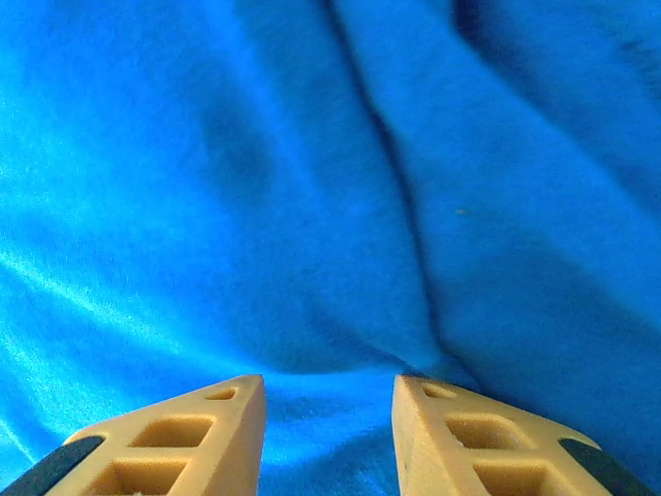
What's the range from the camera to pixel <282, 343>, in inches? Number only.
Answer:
3.7
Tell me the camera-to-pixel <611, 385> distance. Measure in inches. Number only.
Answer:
2.8
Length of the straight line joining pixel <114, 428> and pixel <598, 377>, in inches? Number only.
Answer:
3.3
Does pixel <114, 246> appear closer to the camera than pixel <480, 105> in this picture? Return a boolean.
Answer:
false
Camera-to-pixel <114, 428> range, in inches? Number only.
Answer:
2.6
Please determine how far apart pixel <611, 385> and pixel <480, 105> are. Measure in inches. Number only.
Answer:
2.2
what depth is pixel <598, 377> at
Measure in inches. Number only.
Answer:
2.9
